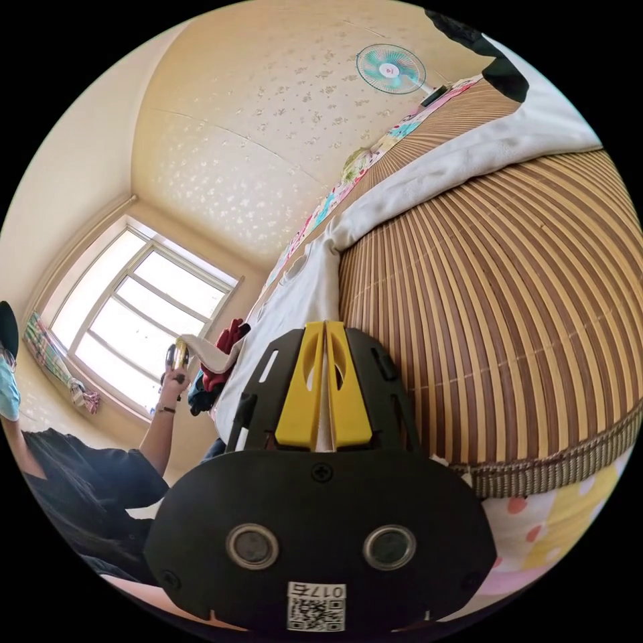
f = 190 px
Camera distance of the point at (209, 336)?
~186 cm.

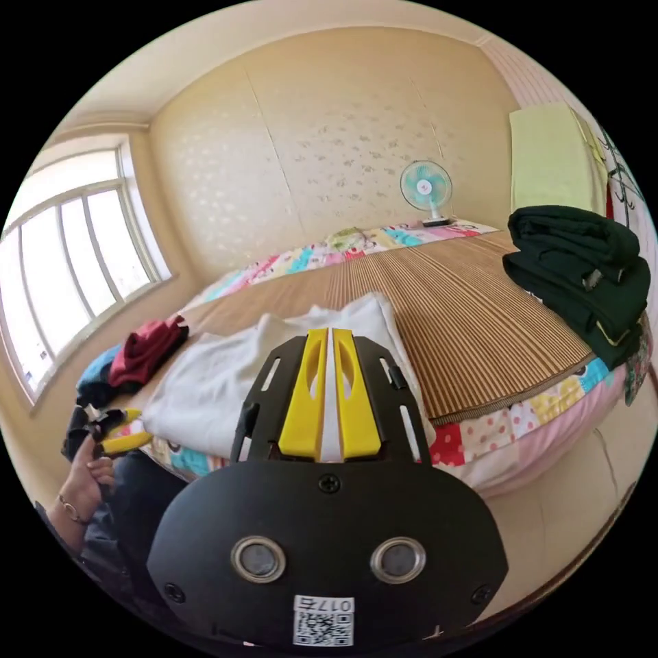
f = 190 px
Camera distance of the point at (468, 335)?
~30 cm.

